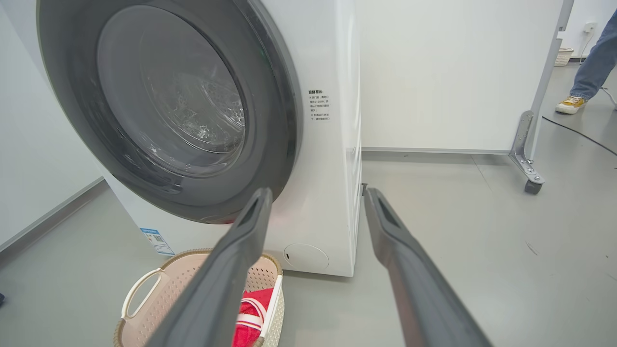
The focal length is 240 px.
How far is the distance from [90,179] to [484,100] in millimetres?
1599

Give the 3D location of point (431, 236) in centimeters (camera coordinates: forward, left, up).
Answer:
(68.6, -36.0, -13.4)

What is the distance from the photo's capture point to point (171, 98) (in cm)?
44.4

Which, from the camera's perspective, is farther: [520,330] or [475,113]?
[475,113]

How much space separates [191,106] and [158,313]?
43.1 centimetres

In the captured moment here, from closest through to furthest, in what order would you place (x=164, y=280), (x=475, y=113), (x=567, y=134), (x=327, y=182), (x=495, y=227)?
(x=327, y=182) → (x=164, y=280) → (x=495, y=227) → (x=475, y=113) → (x=567, y=134)

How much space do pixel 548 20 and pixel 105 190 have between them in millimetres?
1833

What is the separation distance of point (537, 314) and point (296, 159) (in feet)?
1.97

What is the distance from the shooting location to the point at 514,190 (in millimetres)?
798

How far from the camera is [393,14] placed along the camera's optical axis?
707 mm

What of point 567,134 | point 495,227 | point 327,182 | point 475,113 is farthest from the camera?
point 567,134

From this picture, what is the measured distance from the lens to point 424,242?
0.67 metres

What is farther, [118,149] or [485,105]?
[485,105]

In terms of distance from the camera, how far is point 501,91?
0.75 m

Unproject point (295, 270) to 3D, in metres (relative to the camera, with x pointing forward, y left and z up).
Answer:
(0.602, 0.035, -0.205)

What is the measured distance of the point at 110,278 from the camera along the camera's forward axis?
691 mm

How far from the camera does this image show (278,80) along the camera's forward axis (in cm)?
30.4

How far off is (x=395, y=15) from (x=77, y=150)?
1311mm

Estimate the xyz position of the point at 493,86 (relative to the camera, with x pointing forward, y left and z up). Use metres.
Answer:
(0.750, -0.605, 0.339)

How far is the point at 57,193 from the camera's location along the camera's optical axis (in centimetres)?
87.7

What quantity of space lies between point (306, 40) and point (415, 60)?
2.057ft

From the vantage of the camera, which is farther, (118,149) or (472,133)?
(472,133)

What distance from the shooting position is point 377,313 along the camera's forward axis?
0.52 metres
